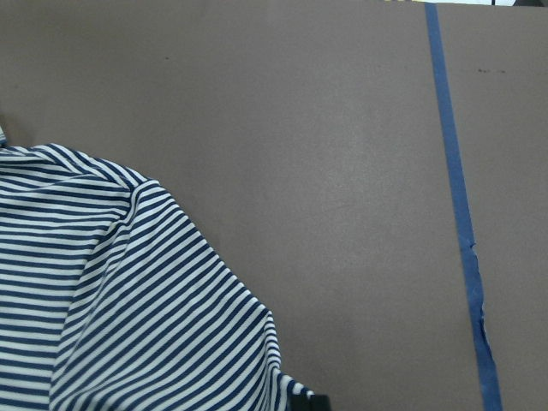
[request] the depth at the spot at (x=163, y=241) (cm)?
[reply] Depth: 23.9 centimeters.
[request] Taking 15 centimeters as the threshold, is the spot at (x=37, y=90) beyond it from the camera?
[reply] Yep
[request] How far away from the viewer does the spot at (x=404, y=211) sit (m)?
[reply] Estimated at 0.259 meters.
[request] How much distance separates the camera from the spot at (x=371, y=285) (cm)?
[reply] Estimated at 23.7 centimeters.
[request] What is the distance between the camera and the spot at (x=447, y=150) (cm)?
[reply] Approximately 28.0 centimeters.
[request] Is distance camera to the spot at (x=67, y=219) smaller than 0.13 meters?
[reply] Nope
